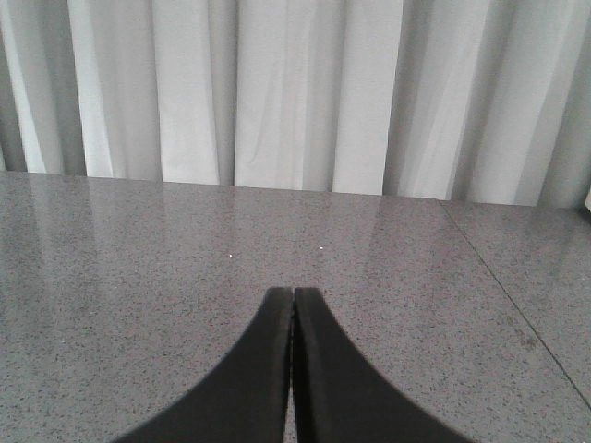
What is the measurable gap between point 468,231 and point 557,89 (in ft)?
0.923

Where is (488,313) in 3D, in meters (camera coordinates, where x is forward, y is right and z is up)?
(0.540, 0.225, -0.120)

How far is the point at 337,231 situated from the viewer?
703 mm

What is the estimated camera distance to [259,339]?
3.39 inches

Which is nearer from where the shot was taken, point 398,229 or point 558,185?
point 398,229

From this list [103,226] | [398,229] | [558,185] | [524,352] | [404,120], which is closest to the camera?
[524,352]

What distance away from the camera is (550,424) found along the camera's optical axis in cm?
40.1

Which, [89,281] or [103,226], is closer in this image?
[89,281]

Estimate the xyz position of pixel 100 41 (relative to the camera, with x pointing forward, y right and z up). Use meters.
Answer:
(0.734, -0.320, 0.274)

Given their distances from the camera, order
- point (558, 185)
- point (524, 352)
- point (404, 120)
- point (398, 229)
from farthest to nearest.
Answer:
1. point (558, 185)
2. point (404, 120)
3. point (398, 229)
4. point (524, 352)

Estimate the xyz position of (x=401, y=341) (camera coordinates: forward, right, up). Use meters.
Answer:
(0.486, 0.110, -0.139)

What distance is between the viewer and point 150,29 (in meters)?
0.745

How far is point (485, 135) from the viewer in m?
0.813

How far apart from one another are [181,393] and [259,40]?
53.4 cm

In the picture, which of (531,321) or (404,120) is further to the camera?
(404,120)

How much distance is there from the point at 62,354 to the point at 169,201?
35.5 centimetres

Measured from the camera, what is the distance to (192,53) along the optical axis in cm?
74.1

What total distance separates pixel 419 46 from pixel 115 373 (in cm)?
63.2

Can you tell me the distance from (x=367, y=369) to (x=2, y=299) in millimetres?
552

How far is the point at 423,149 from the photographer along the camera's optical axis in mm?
784

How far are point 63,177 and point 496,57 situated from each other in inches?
30.87

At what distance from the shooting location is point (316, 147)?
2.654 feet

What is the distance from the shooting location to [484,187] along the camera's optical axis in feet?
2.762
